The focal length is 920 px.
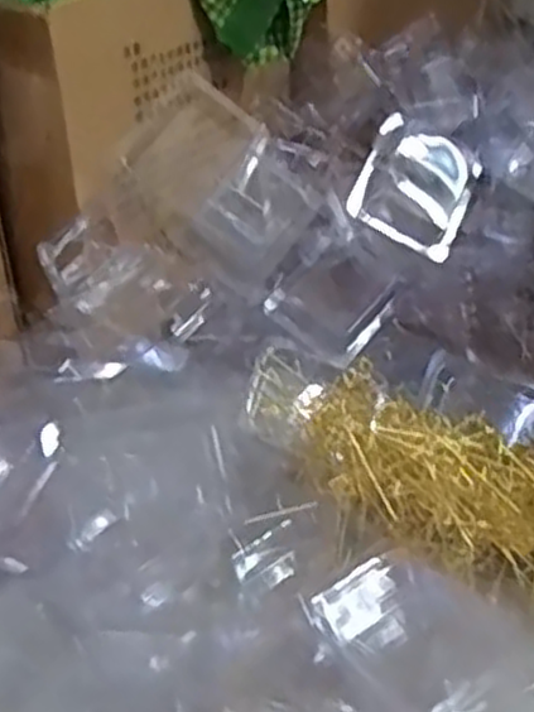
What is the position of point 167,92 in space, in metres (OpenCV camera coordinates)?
(-0.073, -0.192, 0.672)

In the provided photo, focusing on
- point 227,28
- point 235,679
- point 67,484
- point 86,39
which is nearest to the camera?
point 235,679

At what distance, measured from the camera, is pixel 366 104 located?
0.710m

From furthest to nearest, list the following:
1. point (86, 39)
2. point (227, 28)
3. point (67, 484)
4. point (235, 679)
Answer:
point (227, 28) > point (86, 39) > point (67, 484) > point (235, 679)

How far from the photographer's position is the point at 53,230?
631 mm

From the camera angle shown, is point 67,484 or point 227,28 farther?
point 227,28

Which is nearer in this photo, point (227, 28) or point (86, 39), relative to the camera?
point (86, 39)

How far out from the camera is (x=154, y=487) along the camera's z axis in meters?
0.536

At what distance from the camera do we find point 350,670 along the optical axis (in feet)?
1.498

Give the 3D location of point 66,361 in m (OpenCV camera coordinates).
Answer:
(-0.122, 0.003, 0.565)

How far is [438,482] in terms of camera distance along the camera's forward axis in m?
0.464

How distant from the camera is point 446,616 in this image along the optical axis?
1.536 ft

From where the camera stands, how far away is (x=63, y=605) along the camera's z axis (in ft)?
1.630

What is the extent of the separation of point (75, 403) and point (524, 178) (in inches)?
14.30

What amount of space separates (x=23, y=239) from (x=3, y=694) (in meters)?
0.310

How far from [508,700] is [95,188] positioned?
41.5 centimetres

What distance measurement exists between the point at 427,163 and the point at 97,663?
1.228 ft

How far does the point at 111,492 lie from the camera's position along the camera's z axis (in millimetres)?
536

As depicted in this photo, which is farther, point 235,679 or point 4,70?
point 4,70

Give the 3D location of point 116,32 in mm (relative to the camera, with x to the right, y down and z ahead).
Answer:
(-100, -215, 613)

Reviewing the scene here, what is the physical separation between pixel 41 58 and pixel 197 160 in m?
0.171

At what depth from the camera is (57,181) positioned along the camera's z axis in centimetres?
62.3

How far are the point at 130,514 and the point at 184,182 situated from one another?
29.0 cm
